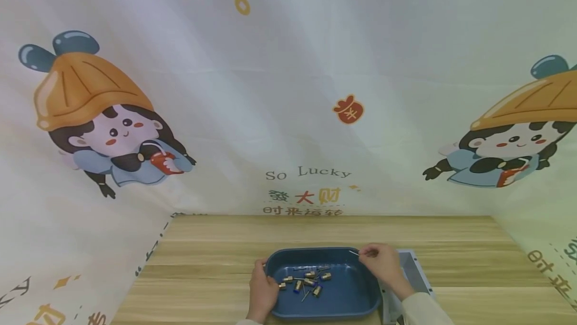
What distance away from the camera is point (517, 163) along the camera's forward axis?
21.05 inches

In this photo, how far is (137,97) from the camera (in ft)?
1.605

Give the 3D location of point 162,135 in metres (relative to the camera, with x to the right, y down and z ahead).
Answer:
(-0.278, -0.067, 0.557)

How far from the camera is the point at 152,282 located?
0.619 metres

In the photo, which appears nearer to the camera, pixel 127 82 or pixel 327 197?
pixel 127 82

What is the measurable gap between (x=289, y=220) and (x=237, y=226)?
16.1cm

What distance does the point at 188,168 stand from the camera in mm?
631

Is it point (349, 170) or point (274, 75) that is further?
point (349, 170)

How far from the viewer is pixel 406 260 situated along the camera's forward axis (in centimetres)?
58.2

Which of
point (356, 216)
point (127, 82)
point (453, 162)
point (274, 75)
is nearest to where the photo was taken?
point (274, 75)

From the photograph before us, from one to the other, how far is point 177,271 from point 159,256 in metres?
0.077

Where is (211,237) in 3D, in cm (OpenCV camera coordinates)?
(-22.2, 23.9, 71.9)

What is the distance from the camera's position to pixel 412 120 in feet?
1.542

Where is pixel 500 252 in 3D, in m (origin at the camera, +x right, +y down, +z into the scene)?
(0.567, 0.266, 0.640)

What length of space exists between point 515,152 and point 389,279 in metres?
0.398

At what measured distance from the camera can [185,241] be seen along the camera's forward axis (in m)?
0.707

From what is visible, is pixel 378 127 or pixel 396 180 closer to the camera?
pixel 378 127

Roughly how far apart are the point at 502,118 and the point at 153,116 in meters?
0.680

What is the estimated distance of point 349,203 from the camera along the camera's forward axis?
2.352ft

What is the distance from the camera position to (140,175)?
23.83 inches

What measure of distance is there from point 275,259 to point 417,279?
33.9 cm

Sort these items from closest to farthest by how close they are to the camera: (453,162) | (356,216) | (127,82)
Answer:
(127,82), (453,162), (356,216)

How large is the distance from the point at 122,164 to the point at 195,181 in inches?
6.62
